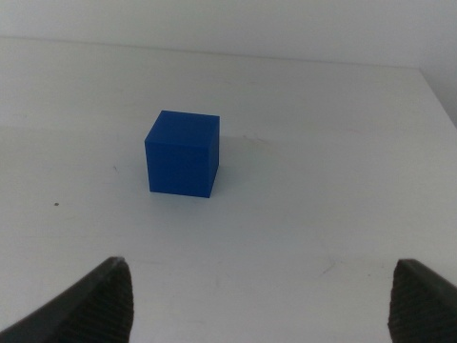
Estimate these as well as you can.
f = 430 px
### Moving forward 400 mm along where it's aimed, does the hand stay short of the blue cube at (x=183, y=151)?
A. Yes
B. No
B. No

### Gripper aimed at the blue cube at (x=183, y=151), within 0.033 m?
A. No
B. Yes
A. No

